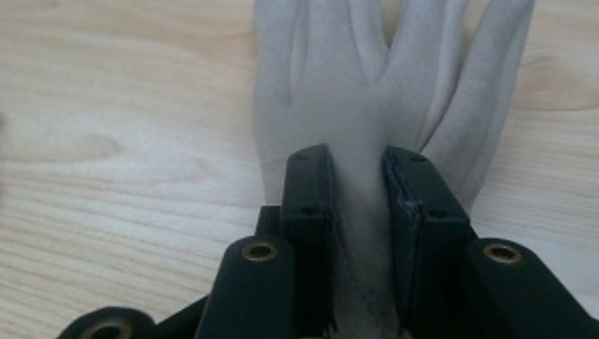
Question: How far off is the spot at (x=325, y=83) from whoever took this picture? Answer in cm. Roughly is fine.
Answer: 13 centimeters.

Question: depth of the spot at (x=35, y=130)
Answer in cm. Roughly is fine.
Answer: 17 centimeters.

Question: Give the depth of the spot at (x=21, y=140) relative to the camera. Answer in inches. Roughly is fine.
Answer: 6 inches.

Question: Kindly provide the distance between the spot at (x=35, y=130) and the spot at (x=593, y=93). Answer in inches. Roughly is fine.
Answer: 8 inches.

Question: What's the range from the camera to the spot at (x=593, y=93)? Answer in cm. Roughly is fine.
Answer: 15 centimeters.

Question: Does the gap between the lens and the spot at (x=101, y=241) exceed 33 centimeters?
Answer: No.

